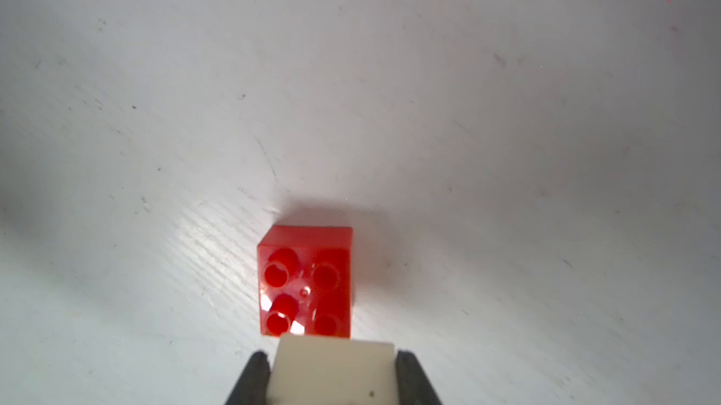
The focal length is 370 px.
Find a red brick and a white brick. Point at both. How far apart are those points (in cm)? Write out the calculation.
Red brick: pixel (306, 282), depth ≈ 12.1 cm
White brick: pixel (332, 384), depth ≈ 8.4 cm
Gap across the image ≈ 1.4 cm
Depth gap = 12.1 − 8.4 = 3.7 cm
Distance = √(gap across the image² + depth gap²) = √(1.4² + 3.7²) = 4.0 cm
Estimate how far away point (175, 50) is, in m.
0.13
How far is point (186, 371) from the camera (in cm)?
15.3
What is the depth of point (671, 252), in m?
0.13
